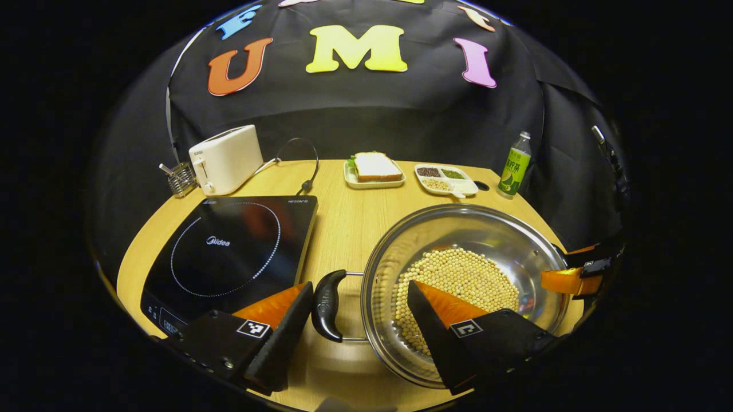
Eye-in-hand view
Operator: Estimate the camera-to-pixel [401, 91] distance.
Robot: 512 millimetres
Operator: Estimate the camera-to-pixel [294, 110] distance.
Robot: 532 millimetres
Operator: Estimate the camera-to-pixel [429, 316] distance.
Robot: 94 millimetres
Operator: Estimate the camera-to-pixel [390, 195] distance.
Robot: 411 millimetres
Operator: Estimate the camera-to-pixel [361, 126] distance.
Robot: 592 millimetres
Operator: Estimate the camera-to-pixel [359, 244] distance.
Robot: 290 millimetres
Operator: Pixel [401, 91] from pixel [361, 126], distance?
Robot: 211 millimetres
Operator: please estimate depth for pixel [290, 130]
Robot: 577 millimetres
